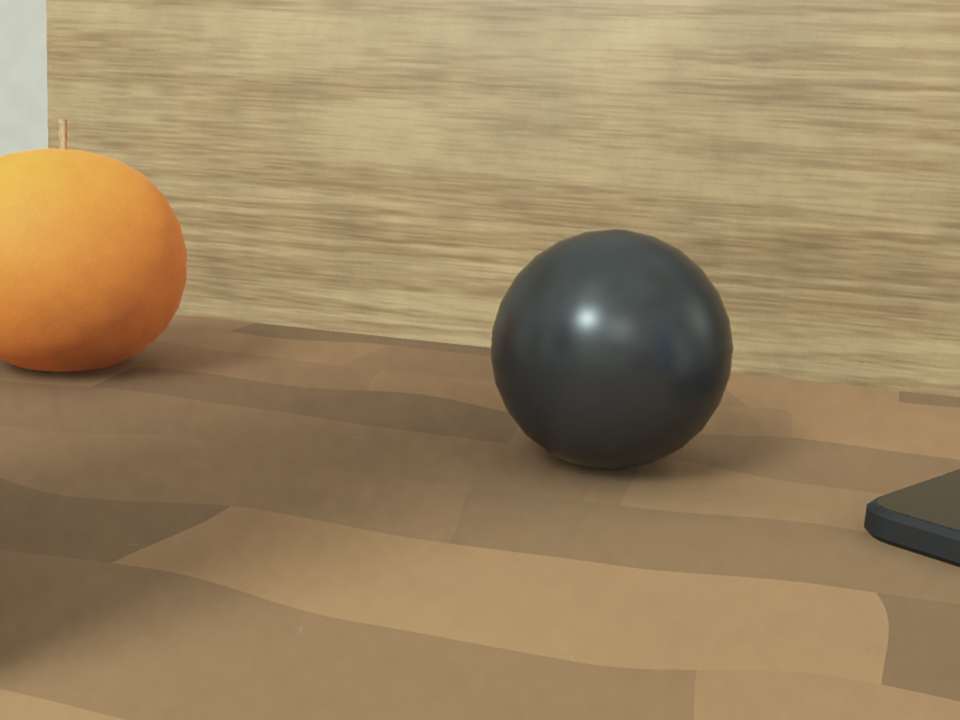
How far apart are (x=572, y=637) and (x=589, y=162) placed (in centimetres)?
42.7

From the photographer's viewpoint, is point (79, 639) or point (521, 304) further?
point (521, 304)

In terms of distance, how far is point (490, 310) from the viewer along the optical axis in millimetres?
619

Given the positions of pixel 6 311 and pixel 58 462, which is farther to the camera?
pixel 6 311

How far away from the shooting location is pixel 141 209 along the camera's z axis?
0.363 metres

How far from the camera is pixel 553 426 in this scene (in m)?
0.283

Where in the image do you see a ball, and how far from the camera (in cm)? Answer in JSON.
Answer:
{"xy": [611, 349], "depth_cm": 27.0}

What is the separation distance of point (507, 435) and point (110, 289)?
138mm

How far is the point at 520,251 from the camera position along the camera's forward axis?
609mm

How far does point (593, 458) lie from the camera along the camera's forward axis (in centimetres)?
28.8

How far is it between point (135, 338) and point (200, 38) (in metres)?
0.322

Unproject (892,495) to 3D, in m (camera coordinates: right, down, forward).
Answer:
(0.102, 0.034, 0.269)

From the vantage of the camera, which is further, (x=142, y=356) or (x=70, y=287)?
(x=142, y=356)

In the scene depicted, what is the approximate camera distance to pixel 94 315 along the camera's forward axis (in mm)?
353

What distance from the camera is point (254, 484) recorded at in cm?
27.3

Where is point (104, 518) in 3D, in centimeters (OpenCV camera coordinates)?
(-8.4, 3.5, 24.2)

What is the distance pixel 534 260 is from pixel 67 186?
16.0 centimetres

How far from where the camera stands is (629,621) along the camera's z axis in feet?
0.675
